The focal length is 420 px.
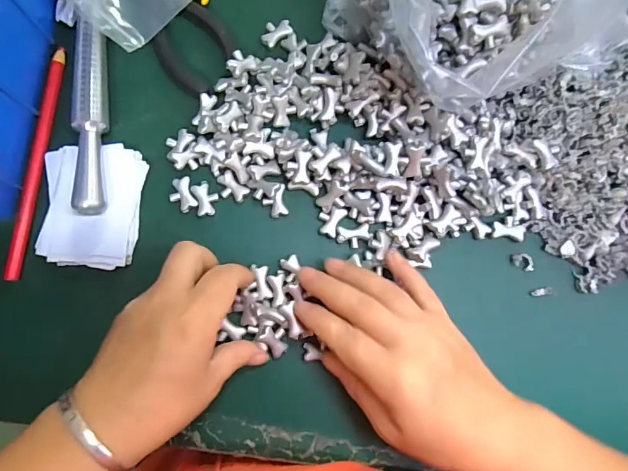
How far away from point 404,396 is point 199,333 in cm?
11.8

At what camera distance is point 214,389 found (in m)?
0.240

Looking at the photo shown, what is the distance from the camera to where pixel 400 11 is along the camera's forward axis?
0.286 m

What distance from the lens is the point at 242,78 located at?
29.9cm

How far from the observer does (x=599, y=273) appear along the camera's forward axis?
324mm

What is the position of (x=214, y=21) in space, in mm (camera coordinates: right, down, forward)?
(-75, -160, 312)

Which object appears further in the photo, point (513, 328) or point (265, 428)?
point (513, 328)

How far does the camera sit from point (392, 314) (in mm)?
257

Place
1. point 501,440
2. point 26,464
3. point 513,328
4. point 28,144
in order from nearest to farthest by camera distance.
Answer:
point 26,464 → point 501,440 → point 28,144 → point 513,328

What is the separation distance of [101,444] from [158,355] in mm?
49

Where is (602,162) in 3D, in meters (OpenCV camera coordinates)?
(0.202, -0.051, 0.315)

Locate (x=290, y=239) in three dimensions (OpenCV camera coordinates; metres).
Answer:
(-0.017, 0.003, 0.301)

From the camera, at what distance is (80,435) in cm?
19.7

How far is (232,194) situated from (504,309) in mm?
216

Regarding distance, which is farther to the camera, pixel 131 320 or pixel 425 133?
pixel 425 133

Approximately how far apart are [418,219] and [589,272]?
132mm

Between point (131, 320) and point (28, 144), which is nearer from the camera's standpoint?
point (131, 320)

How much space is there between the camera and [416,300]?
276 mm

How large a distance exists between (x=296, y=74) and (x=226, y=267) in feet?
0.507

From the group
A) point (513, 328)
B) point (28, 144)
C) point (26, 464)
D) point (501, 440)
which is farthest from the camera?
point (513, 328)

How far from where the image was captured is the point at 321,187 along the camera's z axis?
1.006 ft

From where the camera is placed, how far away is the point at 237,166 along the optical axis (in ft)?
0.966

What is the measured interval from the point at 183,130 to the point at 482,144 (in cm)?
21.2
